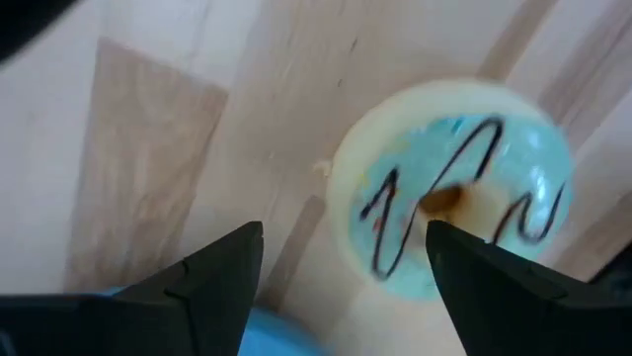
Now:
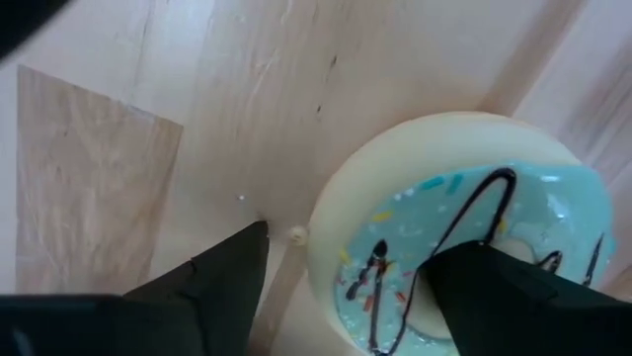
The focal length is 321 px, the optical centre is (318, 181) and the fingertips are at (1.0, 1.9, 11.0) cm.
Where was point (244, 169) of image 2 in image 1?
[274, 129]
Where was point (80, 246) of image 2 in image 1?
[129, 196]
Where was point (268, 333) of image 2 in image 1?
[283, 283]
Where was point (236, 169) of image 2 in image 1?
[268, 130]
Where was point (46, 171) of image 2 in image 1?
[110, 128]
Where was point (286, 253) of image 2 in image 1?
[306, 204]
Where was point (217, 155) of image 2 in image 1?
[254, 118]
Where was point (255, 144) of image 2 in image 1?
[286, 110]
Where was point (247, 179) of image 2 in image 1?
[276, 138]
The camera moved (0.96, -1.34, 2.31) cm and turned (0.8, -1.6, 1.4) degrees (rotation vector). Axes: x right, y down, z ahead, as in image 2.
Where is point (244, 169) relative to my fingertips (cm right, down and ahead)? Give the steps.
In image 1: (274, 129)
Lens distortion: small
Corrected for the turn = (274, 129) rotated by (-0.8, 1.6, -1.4) degrees = (282, 135)
Disparity in x = 282 − 244 = 38 px
Pixels from centre = 282 − 318 = -36 px
Depth = (focal length × move right − pixels from centre × move ahead) ÷ disparity = (321 × 0.96 − (-36) × 2.31) ÷ 38 = (308.16 − (-83.16)) ÷ 38 = 391.32 ÷ 38 = 10.3 cm
Right of the camera = (x − centre x) × depth ÷ focal length = (244 − 318) × 10.3 ÷ 321 = -2.4 cm
Down from the camera = (y − centre y) × depth ÷ focal length = (169 − 181) × 10.3 ÷ 321 = -0.4 cm
From the fingertips = (right, down, depth) − fingertips = (-2.4, -0.4, 10.3) − (1.0, 1.9, 11.0) = (-3.4, -2.3, -0.7) cm
Between the fingers? no
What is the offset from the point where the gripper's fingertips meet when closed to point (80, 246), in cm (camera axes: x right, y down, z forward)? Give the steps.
In image 1: (129, 196)
Lens distortion: small
Corrected for the turn = (129, 196) rotated by (-0.8, 1.6, -1.4) degrees = (141, 205)
Disparity in x = 141 − 80 = 61 px
Pixels from centre = 141 − 318 = -177 px
Depth = (focal length × move right − pixels from centre × move ahead) ÷ disparity = (321 × 0.96 − (-177) × 2.31) ÷ 61 = (308.16 − (-408.87)) ÷ 61 = 717.03 ÷ 61 = 11.8 cm
Right of the camera ≈ -8.9 cm
Down from the camera ≈ 2.4 cm
From the fingertips = (right, down, depth) − fingertips = (-8.9, 2.4, 11.8) − (1.0, 1.9, 11.0) = (-9.9, 0.5, 0.8) cm
Between the fingers? no
